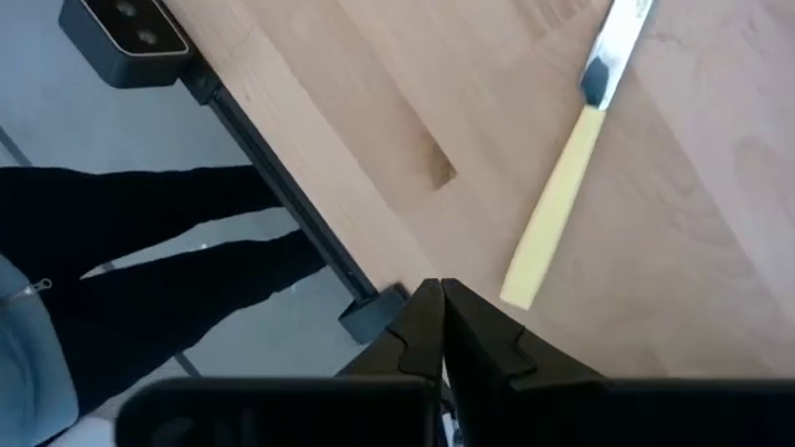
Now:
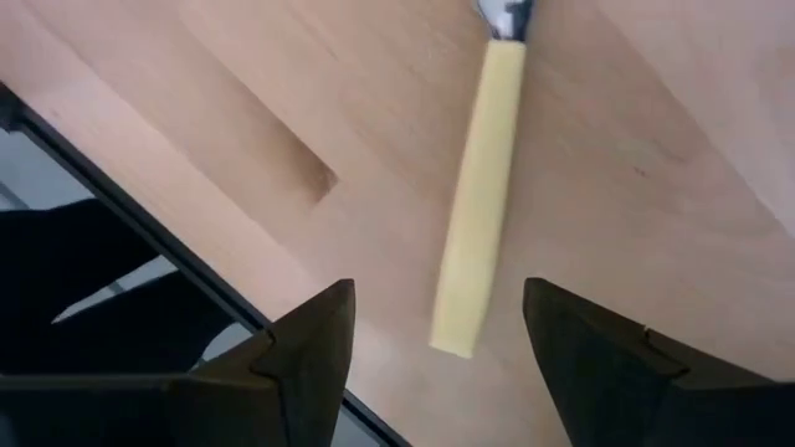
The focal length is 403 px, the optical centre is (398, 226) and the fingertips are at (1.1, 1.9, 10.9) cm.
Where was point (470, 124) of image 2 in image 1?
[558, 154]
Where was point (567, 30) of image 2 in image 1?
[630, 107]
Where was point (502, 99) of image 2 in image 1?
[586, 141]
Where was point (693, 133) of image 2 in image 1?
[694, 179]
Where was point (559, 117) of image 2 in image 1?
[617, 156]
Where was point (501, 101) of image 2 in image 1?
[585, 142]
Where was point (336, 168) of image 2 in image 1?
[458, 168]
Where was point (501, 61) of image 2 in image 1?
[589, 120]
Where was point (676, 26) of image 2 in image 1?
[694, 118]
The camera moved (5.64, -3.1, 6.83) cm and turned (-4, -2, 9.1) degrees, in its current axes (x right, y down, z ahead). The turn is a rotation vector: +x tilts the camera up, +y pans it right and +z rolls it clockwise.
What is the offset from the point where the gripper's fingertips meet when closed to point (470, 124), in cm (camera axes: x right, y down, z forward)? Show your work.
Match in image 1: (558, 154)
Lens distortion: small
Without the rotation = (558, 154) rotated by (4, 2, -9.1) degrees = (561, 97)
Shift in x = 561 − 470 = 91 px
Pixels from centre = 561 − 398 = 163 px
Depth = (focal length × move right − pixels from centre × move ahead) ÷ shift = (403 × 5.64 − 163 × 6.83) ÷ 91 = (2272.92 − 1113.29) ÷ 91 = 1159.63 ÷ 91 = 12.7 cm
Right of the camera = (x − centre x) × depth ÷ focal length = (470 − 398) × 12.7 ÷ 403 = 2.3 cm
Down from the camera = (y − centre y) × depth ÷ focal length = (124 − 226) × 12.7 ÷ 403 = -3.2 cm
Offset = (right, down, depth) − fingertips = (2.3, -3.2, 12.7) − (1.1, 1.9, 10.9) = (1.2, -5.1, 1.8) cm
Would closing now pinch that exact spot? no
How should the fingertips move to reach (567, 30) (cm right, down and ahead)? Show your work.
Match in image 1: (630, 107)
Lens distortion: small
Without the rotation = (630, 107) rotated by (4, 2, -9.1) degrees = (630, 35)
Shift in x = 630 − 567 = 63 px
Pixels from centre = 630 − 398 = 232 px
Depth = (focal length × move right − pixels from centre × move ahead) ÷ shift = (403 × 5.64 − 232 × 6.83) ÷ 63 = (2272.92 − 1584.56) ÷ 63 = 688.36 ÷ 63 = 10.9 cm
Right of the camera = (x − centre x) × depth ÷ focal length = (567 − 398) × 10.9 ÷ 403 = 4.6 cm
Down from the camera = (y − centre y) × depth ÷ focal length = (30 − 226) × 10.9 ÷ 403 = -5.3 cm
Offset = (right, down, depth) − fingertips = (4.6, -5.3, 10.9) − (1.1, 1.9, 10.9) = (3.5, -7.2, 0.0) cm
Would closing now pinch that exact spot? no
